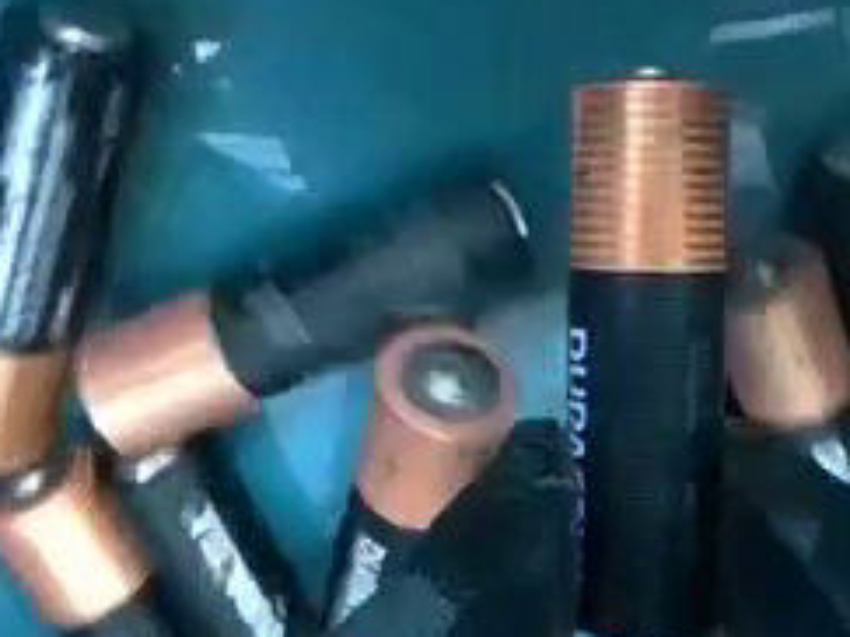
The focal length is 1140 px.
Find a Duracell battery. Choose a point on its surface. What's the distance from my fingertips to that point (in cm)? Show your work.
Where the fingertips would meet: at (654, 481), depth ≈ 11.0 cm
Duracell battery: at (648, 278), depth ≈ 9.4 cm
Forward = object depth − fingertip depth = 9.4 − 11.0 = -1.6 cm
Right of the fingertips ≈ -0.2 cm
Down from the fingertips ≈ -1.9 cm
Total distance = √(forward² + right² + down²) = √((-1.6)² + (-0.2)² + (-1.9)²) = 2.5 cm
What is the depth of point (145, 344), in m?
0.12
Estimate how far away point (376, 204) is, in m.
0.12
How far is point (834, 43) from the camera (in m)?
0.12
